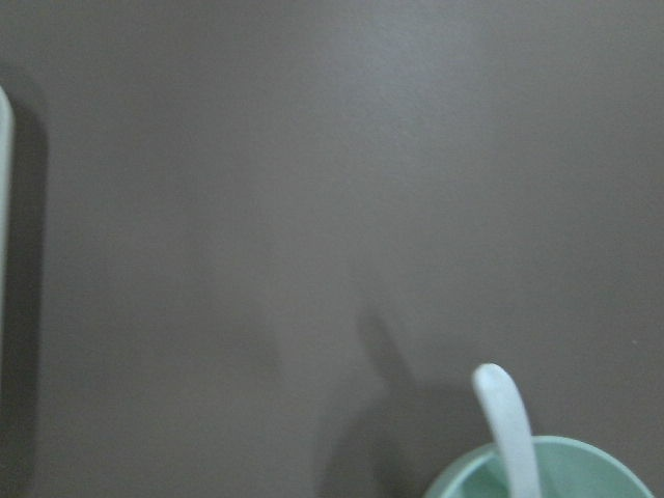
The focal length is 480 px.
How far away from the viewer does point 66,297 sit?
0.800ft

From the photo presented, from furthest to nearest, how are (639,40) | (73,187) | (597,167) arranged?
(639,40) → (597,167) → (73,187)

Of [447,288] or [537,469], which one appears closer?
[537,469]

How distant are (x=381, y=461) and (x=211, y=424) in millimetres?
91

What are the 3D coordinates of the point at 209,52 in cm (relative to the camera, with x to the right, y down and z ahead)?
(-7.4, -11.9, 28.8)

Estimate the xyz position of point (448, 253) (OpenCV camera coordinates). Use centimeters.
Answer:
(7.0, 0.1, 29.0)

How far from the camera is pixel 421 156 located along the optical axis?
0.301 metres

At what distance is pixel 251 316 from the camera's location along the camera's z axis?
0.851 ft

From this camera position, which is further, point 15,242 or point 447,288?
point 447,288

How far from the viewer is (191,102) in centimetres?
27.9

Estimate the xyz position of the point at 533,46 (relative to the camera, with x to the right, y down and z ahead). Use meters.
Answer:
(0.141, -0.144, 0.337)

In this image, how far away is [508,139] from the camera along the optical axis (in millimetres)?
316

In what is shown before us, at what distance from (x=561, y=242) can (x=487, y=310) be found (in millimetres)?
71

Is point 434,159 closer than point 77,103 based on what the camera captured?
No

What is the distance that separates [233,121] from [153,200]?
0.215 feet

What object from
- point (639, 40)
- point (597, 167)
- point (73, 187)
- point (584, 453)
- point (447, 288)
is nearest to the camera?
point (584, 453)

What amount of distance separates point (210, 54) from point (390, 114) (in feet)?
0.377

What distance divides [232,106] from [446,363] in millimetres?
194

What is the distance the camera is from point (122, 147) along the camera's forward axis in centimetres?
26.6

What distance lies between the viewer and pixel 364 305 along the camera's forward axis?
0.273 metres

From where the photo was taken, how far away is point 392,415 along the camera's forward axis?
0.860 ft

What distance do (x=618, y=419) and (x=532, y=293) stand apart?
9.0 cm

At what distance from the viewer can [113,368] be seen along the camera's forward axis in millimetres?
241
